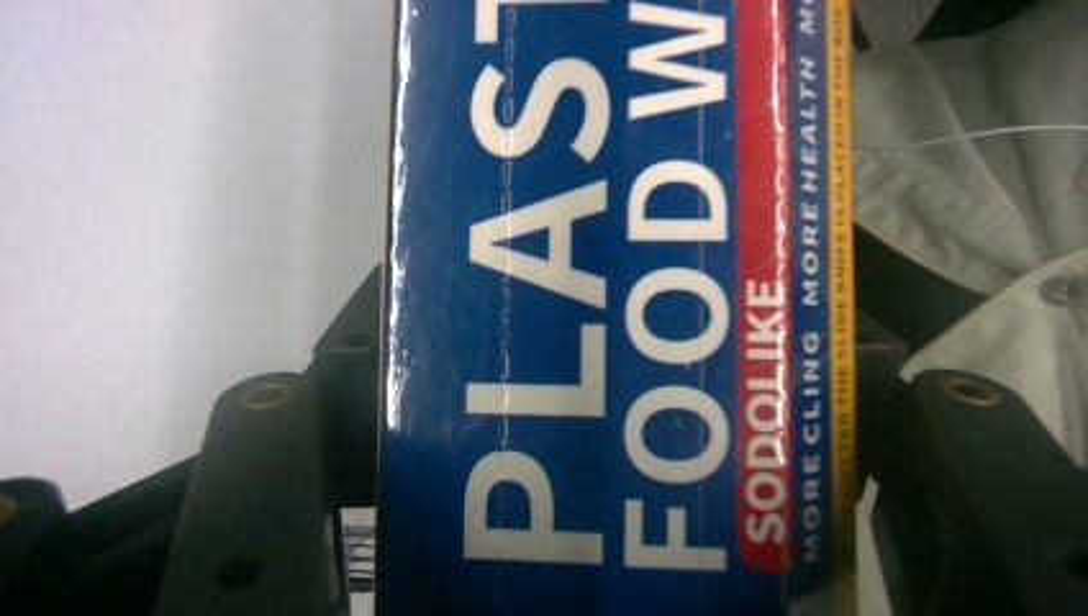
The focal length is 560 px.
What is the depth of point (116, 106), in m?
0.255
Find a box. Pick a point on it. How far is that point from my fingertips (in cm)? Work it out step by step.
Where the fingertips would meet: pixel (593, 318), depth ≈ 11.2 cm
Box: pixel (604, 319), depth ≈ 7.3 cm
Ahead = object depth - fingertip depth = 7.3 - 11.2 = -3.9 cm
Right of the fingertips ≈ -0.2 cm
Down from the fingertips ≈ 0.0 cm
Straight-line distance = √(ahead² + right² + down²) = √((-3.9)² + (-0.2)² + 0.0²) = 3.9 cm
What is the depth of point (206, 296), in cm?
24.4
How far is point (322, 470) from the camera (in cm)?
6.1
